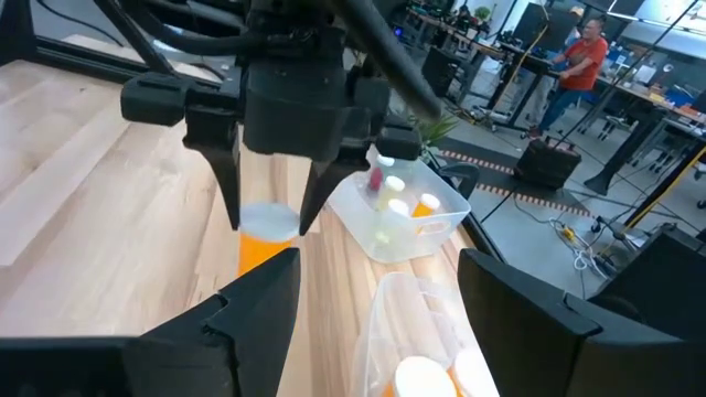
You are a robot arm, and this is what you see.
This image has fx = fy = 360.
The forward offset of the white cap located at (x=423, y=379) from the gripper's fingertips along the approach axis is 9.2 cm.
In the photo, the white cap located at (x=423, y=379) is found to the right of the gripper.
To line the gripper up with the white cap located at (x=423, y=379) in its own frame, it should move 3.9 cm right and 14.8 cm down.
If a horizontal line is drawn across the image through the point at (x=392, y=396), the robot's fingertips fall above it.
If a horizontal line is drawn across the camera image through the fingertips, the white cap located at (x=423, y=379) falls below it.
